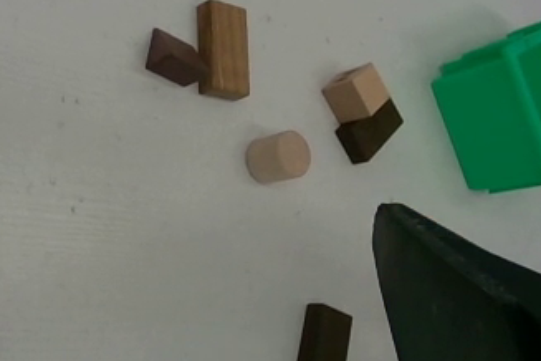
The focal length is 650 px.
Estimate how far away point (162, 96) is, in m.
0.381
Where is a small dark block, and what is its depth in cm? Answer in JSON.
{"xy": [325, 333], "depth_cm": 40.7}
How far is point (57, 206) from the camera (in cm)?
32.8
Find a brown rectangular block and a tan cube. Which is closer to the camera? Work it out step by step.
Brown rectangular block: pixel (222, 20), depth: about 40.3 cm
Tan cube: pixel (354, 93), depth: about 44.7 cm
Comparison: 40.3 < 44.7
Closer to the camera: brown rectangular block
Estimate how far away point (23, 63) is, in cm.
33.2
